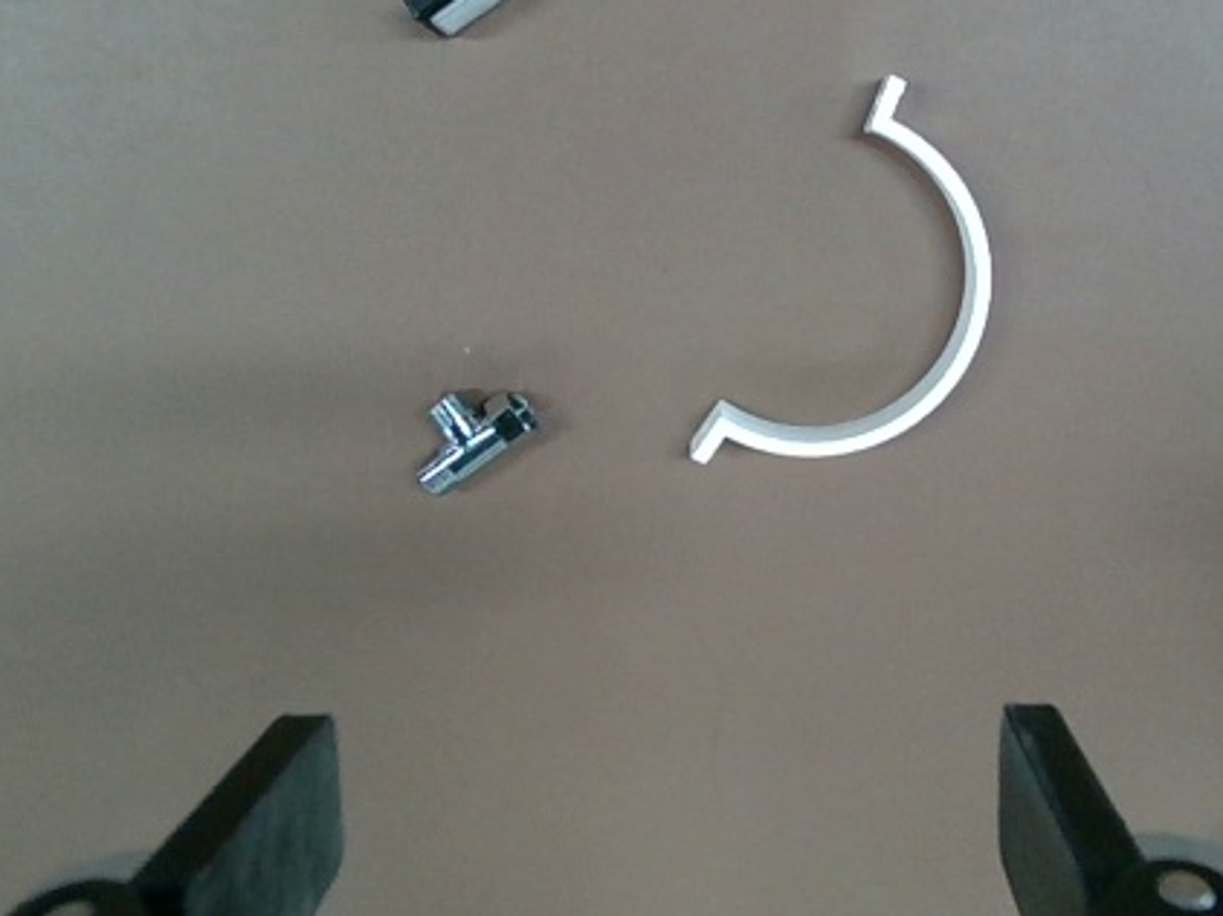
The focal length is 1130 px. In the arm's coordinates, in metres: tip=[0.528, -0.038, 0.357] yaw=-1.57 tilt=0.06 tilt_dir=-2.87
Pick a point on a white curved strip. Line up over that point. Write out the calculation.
White curved strip: pixel (798, 442)
Going straight down, the gripper lands at: (710, 329)
Gap right in the picture ≈ 0.039 m
Gap up in the picture ≈ -0.051 m
Picture right, in the arm's axes = (cos(yaw), sin(yaw)) = (cos(-1.57), sin(-1.57)) = (0.001, -1.000)
Picture up, in the arm's axes = (-sin(yaw), cos(yaw)) = (1.000, 0.001)
Move = gap right × picture right + gap up × picture up = 0.039 × (0.001, -1.000) + (-0.051) × (1.000, 0.001) = (-0.051, -0.039) m
Target = tip + move = (0.528, -0.038) + (-0.051, -0.039) = (0.477, -0.077) m
Length of the move = √((-0.051)² + (-0.039)²) = 0.064 m
Lined up already (within 0.02 m)? 0.064 ≥ 0.02, so no
